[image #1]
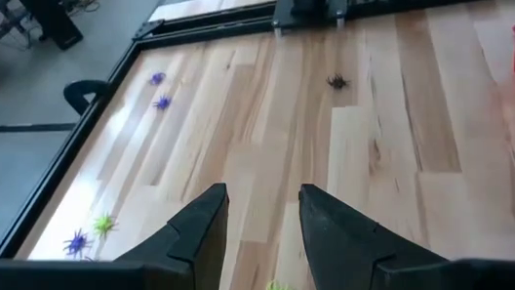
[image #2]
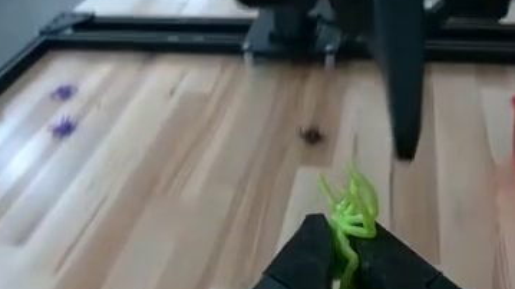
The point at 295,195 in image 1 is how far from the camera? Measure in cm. 36.4 cm
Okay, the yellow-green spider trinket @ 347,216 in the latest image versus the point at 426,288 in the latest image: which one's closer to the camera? The point at 426,288 in the latest image
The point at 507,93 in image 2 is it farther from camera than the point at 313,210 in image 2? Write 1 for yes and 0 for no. 1
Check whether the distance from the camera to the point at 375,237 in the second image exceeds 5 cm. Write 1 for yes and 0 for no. 1
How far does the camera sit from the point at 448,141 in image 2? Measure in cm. 46.1 cm
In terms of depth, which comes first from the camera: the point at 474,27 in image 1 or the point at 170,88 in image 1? The point at 474,27 in image 1
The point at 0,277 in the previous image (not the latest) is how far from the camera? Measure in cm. 3.3 cm
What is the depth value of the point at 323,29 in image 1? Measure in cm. 55.2 cm
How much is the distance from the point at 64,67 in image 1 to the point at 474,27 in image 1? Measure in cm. 314.8 cm
